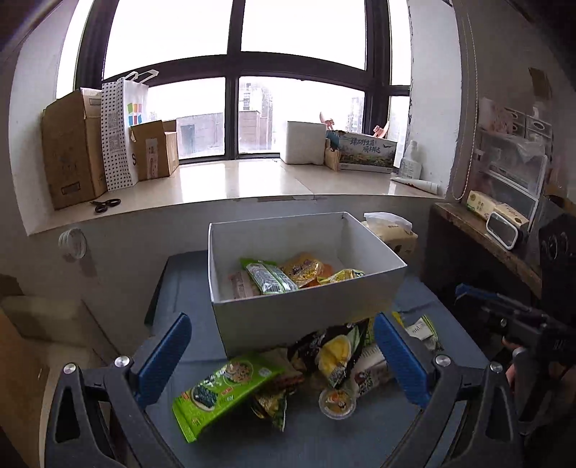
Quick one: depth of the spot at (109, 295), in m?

about 0.517 metres

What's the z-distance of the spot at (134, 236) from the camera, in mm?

about 458 millimetres

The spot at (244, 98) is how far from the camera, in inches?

about 32.5 inches

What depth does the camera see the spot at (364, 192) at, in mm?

about 580 millimetres

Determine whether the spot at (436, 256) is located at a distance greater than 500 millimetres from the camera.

yes

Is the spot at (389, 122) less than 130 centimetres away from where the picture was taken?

yes

